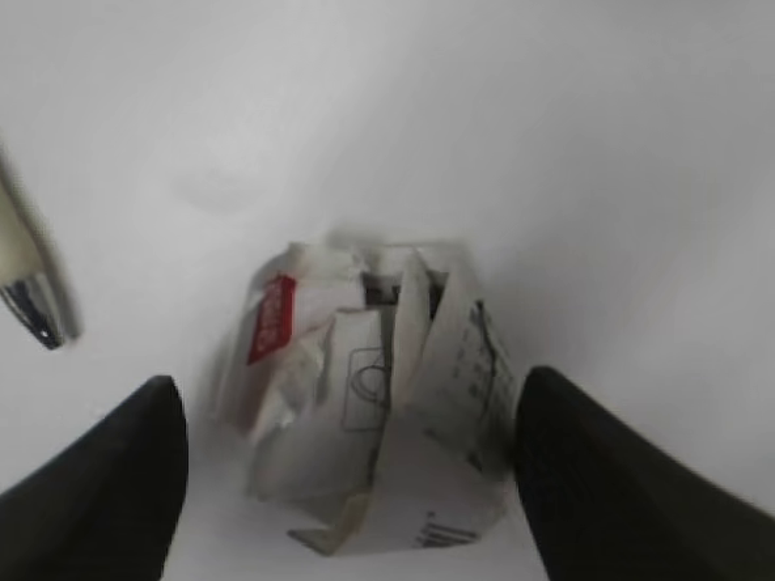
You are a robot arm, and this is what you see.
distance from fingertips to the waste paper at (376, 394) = 1.4 centimetres
